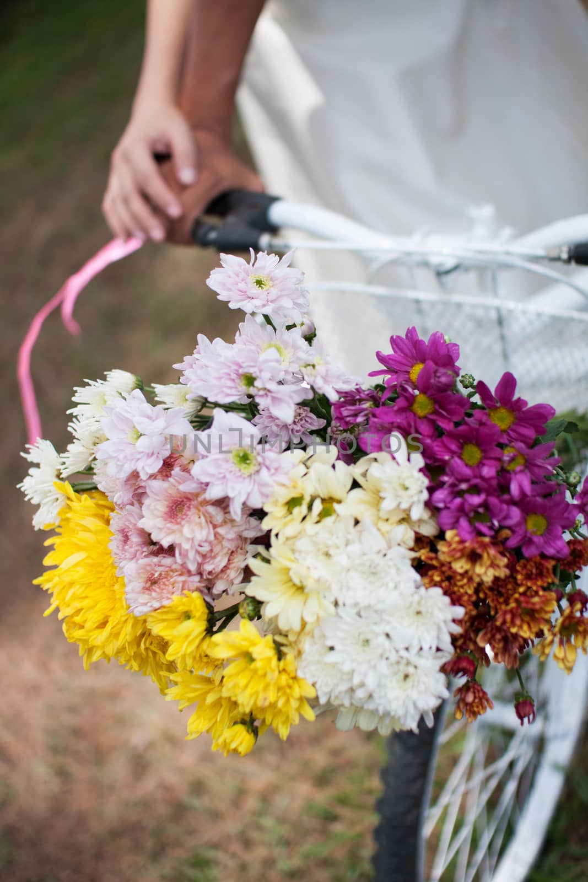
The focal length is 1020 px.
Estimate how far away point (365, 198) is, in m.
1.11
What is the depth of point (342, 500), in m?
0.56
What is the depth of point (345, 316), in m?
1.06
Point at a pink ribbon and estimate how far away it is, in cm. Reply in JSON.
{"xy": [68, 321], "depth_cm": 94.2}
